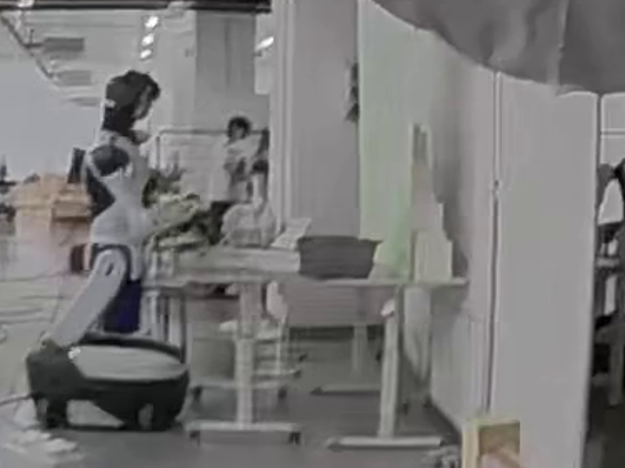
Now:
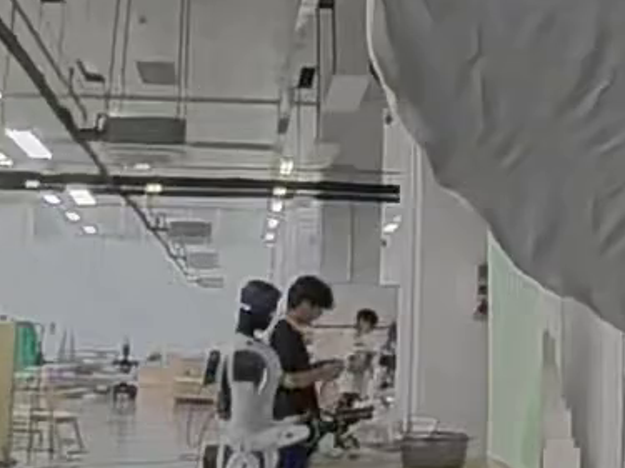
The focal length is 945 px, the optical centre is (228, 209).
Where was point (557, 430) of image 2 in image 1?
[428, 224]
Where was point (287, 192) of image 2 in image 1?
[161, 4]
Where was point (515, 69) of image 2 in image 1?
out of view
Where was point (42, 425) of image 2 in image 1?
out of view
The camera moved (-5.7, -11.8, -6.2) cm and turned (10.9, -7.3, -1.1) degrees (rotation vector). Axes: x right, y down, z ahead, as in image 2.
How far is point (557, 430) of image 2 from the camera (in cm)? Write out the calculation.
Match in image 1: (428, 224)
Lens distortion: too large to triangulate
Depth by eye ≈ 364.7 cm
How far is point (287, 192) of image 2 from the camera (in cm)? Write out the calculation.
Match in image 1: (161, 4)
Lens distortion: small
Corrected for the turn = (161, 4) rotated by (-10.9, 7.3, 1.1) degrees = (284, 187)
Shift in y = 187 − 192 = -5 px, too small to triangulate
Depth by eye ≈ 784.2 cm
